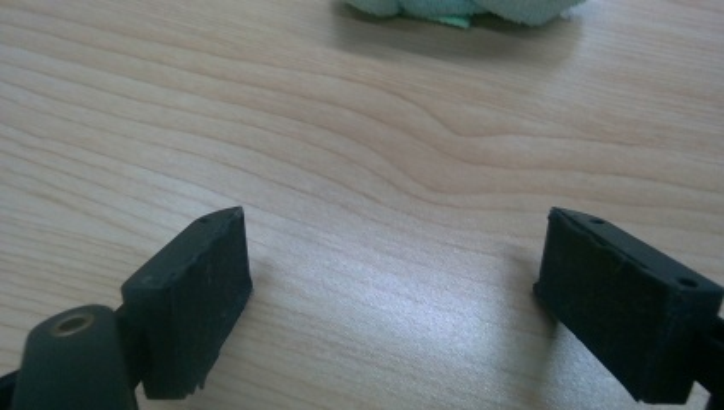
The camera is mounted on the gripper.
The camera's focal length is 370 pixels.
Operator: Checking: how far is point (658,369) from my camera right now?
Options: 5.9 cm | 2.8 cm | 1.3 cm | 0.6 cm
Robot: 5.9 cm
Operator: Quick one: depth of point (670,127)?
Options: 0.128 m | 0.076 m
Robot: 0.128 m
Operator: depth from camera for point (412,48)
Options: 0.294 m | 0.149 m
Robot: 0.149 m
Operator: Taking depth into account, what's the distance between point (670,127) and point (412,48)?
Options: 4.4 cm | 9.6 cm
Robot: 9.6 cm
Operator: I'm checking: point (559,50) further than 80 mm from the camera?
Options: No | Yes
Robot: Yes
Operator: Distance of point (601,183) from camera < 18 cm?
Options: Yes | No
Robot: Yes
